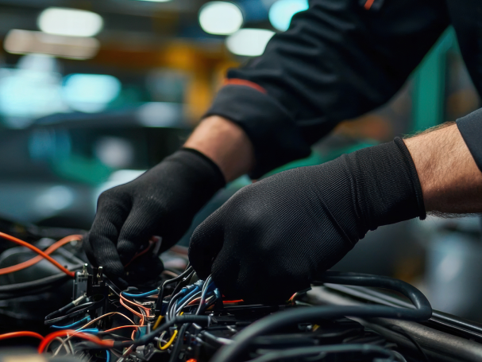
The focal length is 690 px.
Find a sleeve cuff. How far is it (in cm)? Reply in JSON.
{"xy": [261, 126], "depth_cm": 72.0}
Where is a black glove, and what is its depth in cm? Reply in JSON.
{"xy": [303, 221], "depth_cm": 51.2}
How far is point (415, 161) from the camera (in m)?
0.520
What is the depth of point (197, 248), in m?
0.526
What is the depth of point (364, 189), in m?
0.519
